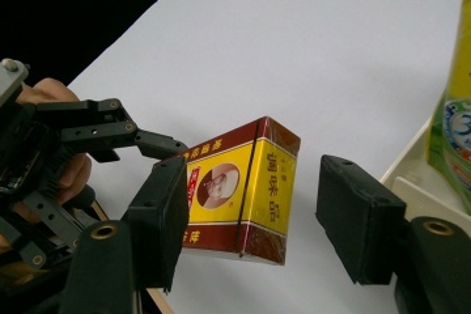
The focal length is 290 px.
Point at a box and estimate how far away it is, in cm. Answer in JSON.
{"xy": [242, 162], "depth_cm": 12.8}
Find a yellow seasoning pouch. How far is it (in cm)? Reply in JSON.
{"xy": [467, 138], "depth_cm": 15.8}
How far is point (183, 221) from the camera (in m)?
0.092
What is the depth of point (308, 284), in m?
0.228
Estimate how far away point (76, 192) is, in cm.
22.8
